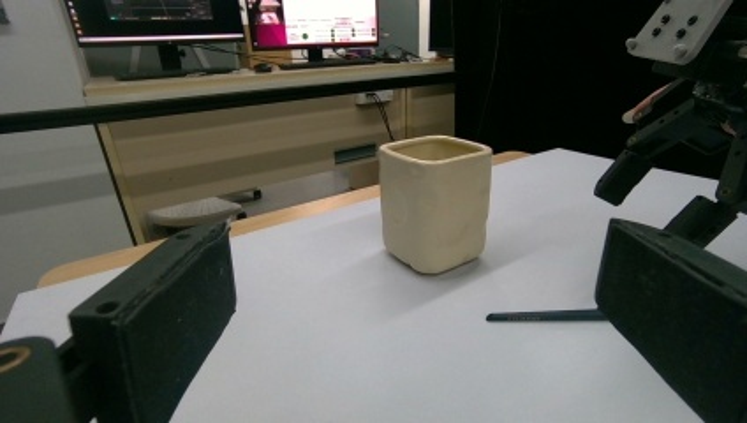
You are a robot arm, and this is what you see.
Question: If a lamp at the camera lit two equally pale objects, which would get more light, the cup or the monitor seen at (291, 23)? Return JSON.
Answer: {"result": "the cup"}

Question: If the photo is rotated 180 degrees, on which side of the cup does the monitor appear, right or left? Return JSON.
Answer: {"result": "right"}

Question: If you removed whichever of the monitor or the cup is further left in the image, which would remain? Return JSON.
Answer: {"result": "the cup"}

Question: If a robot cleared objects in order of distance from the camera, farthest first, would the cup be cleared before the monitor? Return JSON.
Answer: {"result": "no"}

